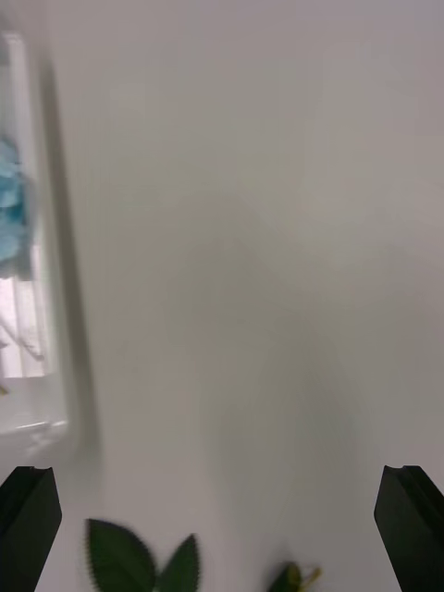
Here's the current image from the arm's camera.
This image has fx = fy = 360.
Pixel (82, 510) appears at a camera distance of 294 mm.
Looking through the camera, pixel (280, 259) is about 354 mm away.
Measured in 3D, the distance from pixel (344, 405) to pixel (82, 510) is 246 mm.
The camera is separated from pixel (354, 435) by 341 mm.
The distance of pixel (354, 435) from pixel (215, 89) is about 370 mm.
The distance between the lens and pixel (215, 89) is 369 mm.
